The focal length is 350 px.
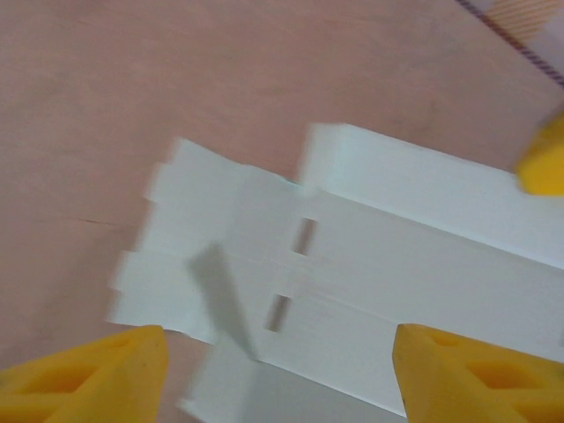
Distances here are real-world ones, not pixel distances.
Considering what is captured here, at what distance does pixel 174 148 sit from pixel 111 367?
0.206m

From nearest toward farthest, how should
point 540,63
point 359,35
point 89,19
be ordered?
point 89,19
point 359,35
point 540,63

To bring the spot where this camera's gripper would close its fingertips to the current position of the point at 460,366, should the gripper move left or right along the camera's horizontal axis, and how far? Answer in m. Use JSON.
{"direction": "right", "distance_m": 0.035}

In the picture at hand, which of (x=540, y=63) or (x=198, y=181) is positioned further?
(x=540, y=63)

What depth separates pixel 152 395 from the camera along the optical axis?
0.279 feet

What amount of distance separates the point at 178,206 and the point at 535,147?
0.205 meters

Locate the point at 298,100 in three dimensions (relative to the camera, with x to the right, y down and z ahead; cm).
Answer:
(2.0, -10.2, 31.7)

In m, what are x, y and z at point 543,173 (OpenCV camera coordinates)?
(0.124, -0.018, 0.159)

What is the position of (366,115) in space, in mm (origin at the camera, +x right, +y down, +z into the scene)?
(85, -92, 329)

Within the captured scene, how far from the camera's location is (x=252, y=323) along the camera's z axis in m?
0.199

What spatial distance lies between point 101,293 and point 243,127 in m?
0.162

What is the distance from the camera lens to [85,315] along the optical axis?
0.180 meters

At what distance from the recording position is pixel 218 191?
242mm

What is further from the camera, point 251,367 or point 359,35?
point 359,35

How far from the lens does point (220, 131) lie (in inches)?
10.75

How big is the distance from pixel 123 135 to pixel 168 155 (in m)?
0.036

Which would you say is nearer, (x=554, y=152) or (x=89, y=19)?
(x=554, y=152)

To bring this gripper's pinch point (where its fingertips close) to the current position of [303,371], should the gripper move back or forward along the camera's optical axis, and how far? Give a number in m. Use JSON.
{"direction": "forward", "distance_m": 0.099}

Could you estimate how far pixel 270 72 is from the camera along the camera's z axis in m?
0.329

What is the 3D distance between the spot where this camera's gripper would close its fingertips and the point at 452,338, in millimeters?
43

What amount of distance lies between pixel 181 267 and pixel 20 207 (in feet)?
0.331

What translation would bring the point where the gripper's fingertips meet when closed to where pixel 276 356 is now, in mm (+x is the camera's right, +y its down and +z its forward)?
(-1, 45, 100)

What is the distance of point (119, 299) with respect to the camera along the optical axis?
0.189m

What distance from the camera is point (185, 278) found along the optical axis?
20.4 cm

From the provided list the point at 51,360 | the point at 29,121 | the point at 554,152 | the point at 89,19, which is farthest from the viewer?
the point at 89,19

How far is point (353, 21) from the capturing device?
1.395 ft

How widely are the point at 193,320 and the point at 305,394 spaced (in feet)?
0.240
